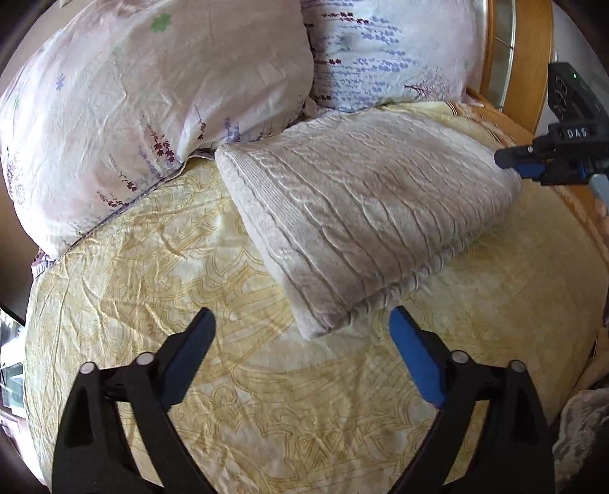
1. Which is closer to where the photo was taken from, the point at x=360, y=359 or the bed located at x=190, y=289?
the point at x=360, y=359
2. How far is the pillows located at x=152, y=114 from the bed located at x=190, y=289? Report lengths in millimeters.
~178 mm
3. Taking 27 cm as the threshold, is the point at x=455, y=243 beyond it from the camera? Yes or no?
no
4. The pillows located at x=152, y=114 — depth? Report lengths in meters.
~0.170 m
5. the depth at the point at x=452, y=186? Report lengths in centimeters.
~13.8 cm
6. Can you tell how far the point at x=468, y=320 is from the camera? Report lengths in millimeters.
~124 mm
